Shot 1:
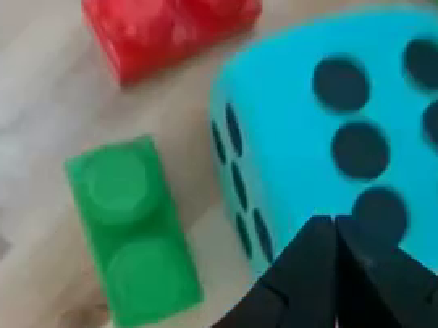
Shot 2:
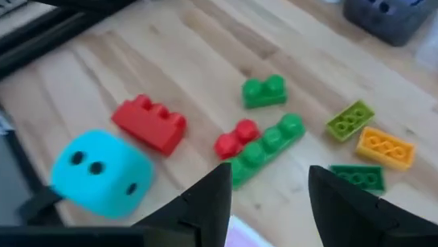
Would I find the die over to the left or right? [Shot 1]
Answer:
right
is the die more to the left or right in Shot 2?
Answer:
left
